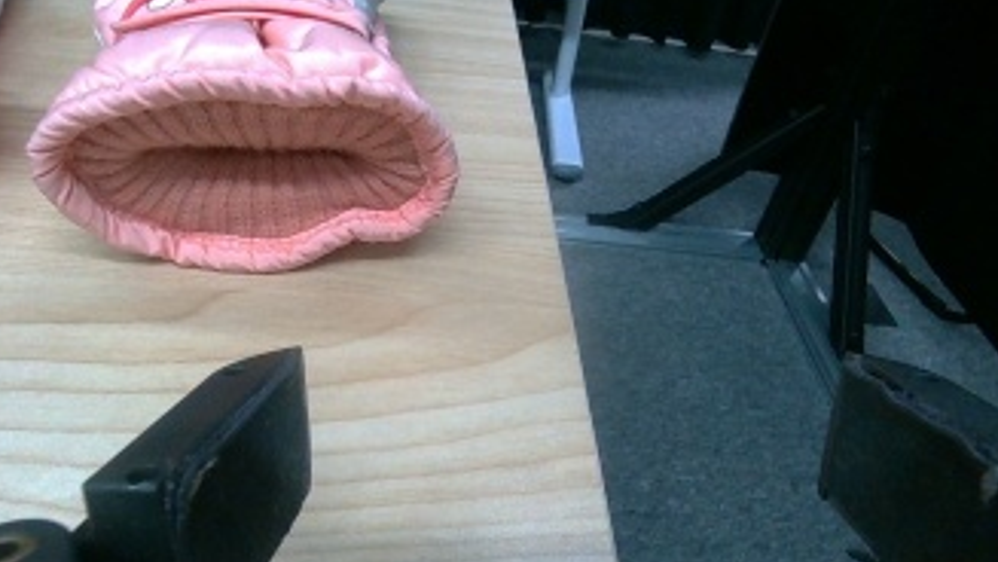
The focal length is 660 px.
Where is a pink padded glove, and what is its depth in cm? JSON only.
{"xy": [242, 145], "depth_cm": 16.0}
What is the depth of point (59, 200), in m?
0.156
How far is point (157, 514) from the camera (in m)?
0.062
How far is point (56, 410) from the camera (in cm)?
14.1
